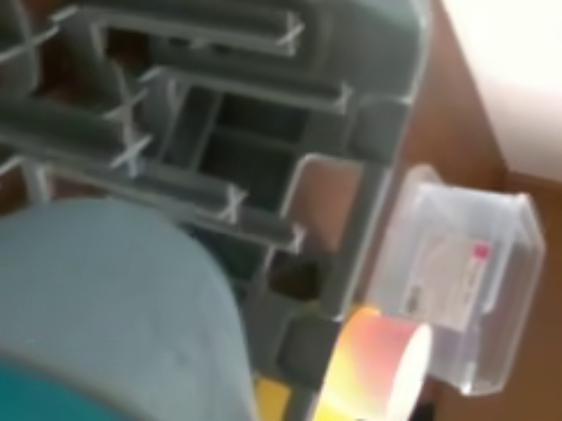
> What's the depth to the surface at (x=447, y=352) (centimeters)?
I'd say 66.0 centimeters.
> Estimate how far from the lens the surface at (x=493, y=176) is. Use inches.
Depth: 42.2 inches.
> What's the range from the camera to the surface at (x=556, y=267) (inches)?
I'd estimate 44.8 inches.
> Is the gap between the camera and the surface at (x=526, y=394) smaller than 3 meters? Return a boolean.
true
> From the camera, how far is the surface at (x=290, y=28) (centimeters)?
Depth: 21.9 centimeters.
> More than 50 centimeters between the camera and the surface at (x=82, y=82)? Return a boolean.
false
